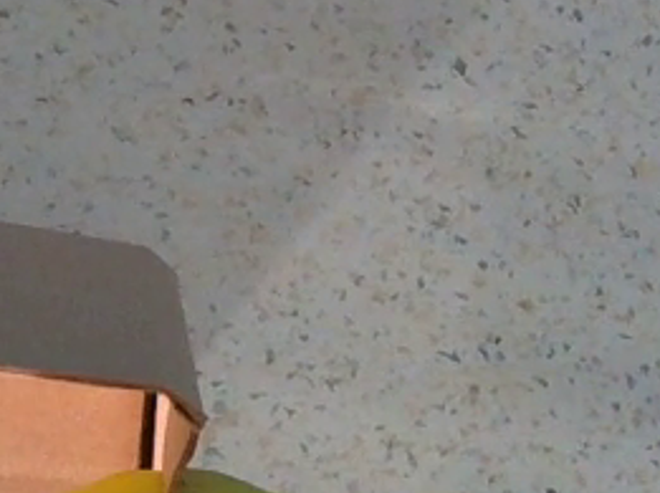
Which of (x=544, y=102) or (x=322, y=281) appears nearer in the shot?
(x=322, y=281)

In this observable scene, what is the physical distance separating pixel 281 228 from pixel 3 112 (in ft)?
0.223

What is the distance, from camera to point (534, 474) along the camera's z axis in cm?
24.1

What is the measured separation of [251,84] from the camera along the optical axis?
22.9cm

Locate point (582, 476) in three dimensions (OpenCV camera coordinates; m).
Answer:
(0.056, 0.052, 0.244)

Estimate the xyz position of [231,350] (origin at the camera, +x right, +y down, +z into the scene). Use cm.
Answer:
(-2.2, 2.3, 22.1)

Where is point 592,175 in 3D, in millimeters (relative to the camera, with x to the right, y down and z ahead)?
(62, -18, 253)

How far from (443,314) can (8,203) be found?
10.2 cm

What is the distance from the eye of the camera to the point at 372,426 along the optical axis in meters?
0.230

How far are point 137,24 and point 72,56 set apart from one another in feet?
0.057

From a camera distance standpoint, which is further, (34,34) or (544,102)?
(544,102)

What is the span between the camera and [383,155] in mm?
237

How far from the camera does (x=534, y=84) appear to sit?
0.250 meters

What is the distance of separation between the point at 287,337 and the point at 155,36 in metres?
0.075

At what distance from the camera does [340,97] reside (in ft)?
0.771

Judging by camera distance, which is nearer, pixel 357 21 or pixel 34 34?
pixel 34 34

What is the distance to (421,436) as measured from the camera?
0.233 metres

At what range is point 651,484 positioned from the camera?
24.9cm

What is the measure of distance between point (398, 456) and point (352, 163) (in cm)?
6.7

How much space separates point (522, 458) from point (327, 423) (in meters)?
0.046

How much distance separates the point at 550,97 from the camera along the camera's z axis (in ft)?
0.825
